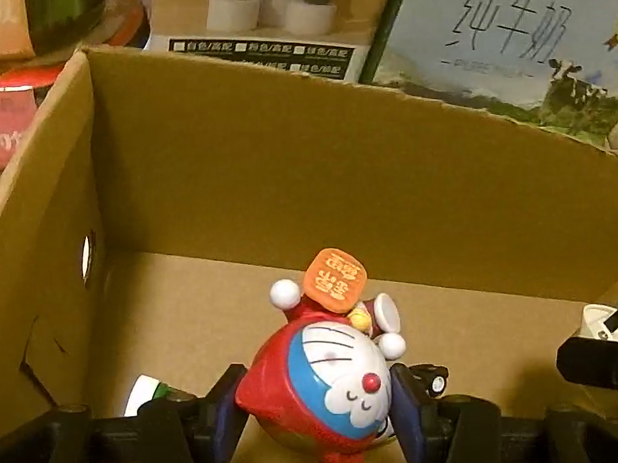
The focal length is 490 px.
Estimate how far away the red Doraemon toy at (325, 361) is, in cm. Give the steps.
Actual size ≈ 3.7 cm
Opposite edges: (266, 341), (390, 383)
Size in the image = sqrt((390 - 266)^2 + (383 - 341)^2) = 131 px
Distance from the camera = focal length * actual size / size in the image = 490 * 3.7 / 131 = 13.8 cm
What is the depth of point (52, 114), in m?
0.14
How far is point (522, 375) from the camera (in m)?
0.28
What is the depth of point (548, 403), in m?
0.27
